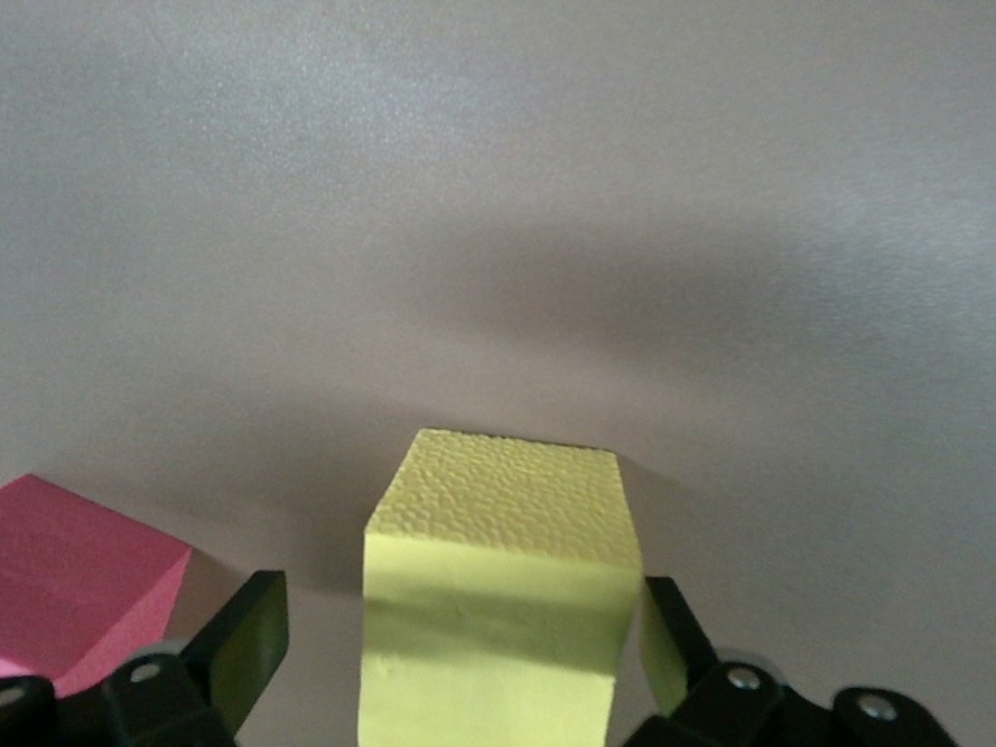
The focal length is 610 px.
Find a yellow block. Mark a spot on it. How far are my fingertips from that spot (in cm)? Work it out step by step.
Where the fingertips would meet: at (465, 608), depth ≈ 16.4 cm
Yellow block: at (503, 551), depth ≈ 12.7 cm
Forward = object depth − fingertip depth = 12.7 − 16.4 = -3.7 cm
Right of the fingertips ≈ 1.0 cm
Down from the fingertips ≈ -2.6 cm
Total distance = √(forward² + right² + down²) = √((-3.7)² + 1.0² + (-2.6)²) = 4.6 cm
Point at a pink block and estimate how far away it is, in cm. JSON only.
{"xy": [91, 576], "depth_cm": 17.6}
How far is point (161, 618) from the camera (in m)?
0.202
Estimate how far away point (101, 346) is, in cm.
18.2
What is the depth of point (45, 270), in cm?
17.6
